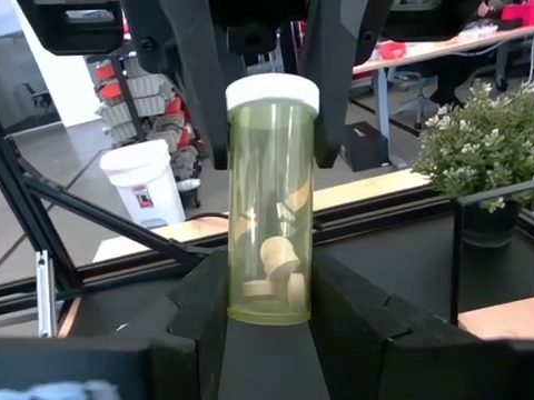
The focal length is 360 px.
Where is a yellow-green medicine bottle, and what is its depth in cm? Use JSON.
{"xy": [273, 99], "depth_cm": 10.1}
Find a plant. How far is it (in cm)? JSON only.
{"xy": [502, 142], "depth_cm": 40.4}
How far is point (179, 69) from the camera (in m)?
0.144
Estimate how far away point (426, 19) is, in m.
0.167
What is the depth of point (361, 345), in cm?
6.6
